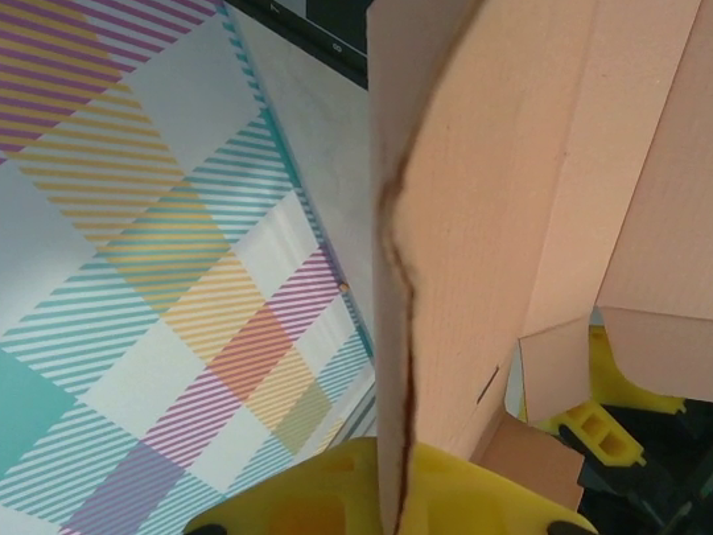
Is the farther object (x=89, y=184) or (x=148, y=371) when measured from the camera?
(x=148, y=371)

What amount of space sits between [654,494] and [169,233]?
370mm

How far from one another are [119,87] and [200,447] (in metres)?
0.37

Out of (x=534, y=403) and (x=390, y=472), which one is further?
(x=534, y=403)

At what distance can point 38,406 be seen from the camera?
1.275ft

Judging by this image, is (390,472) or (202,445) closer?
(390,472)

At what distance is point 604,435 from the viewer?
236mm

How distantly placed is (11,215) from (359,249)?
28.0 cm

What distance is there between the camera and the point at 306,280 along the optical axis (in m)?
0.59

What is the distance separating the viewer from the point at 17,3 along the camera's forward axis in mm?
291

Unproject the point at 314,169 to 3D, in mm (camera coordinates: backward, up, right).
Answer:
(-446, 83, -35)

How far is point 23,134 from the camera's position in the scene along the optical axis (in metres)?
0.32

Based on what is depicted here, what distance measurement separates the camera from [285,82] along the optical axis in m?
0.38

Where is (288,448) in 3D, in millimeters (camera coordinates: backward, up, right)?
(-692, -241, -90)

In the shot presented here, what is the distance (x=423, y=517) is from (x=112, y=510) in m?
0.52

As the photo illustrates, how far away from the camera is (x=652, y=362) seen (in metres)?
0.22

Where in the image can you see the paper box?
(487,218)

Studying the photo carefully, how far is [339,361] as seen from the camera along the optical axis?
71.4 centimetres
